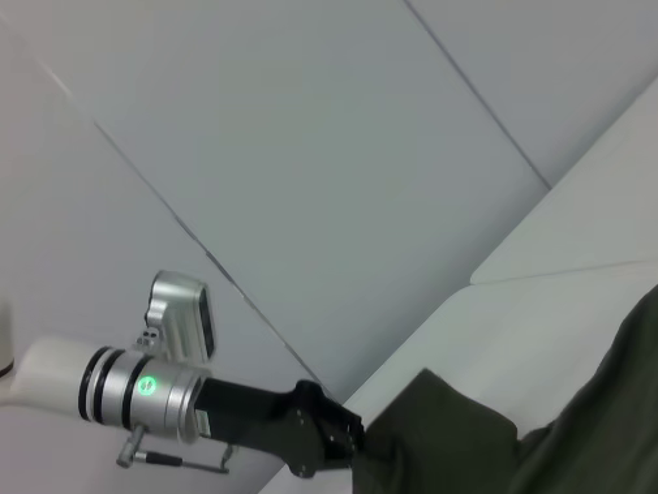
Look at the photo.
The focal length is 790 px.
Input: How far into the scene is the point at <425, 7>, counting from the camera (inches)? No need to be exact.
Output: approx. 42 in
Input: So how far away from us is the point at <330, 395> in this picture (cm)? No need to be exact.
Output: approx. 101 cm
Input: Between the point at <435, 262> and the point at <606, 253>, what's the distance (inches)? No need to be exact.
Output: approx. 13 in
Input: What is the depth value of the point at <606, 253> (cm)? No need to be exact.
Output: approx. 76 cm
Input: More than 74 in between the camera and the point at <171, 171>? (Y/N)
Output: N
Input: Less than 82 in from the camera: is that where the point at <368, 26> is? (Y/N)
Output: Y
